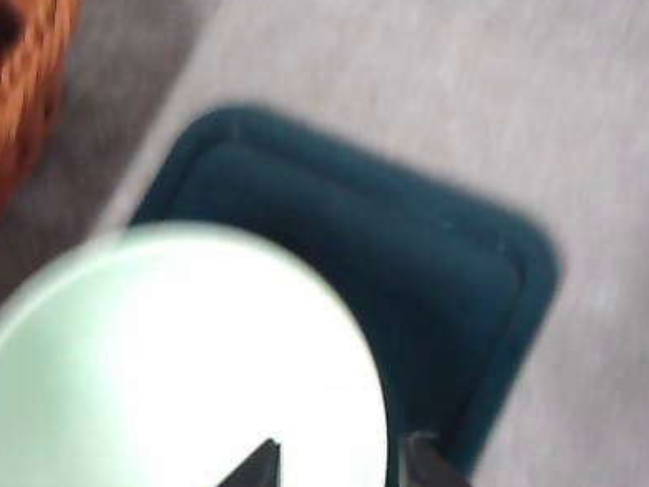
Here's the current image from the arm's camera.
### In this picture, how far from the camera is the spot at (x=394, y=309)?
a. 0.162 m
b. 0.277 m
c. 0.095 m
b.

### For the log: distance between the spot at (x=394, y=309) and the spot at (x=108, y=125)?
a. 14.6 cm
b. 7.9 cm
a.

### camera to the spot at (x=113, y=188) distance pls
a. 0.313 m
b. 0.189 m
a.

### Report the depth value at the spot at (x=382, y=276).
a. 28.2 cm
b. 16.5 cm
a.

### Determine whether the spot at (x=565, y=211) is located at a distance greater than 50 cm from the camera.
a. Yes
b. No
b.

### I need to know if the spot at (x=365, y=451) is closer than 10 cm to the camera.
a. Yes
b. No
b.

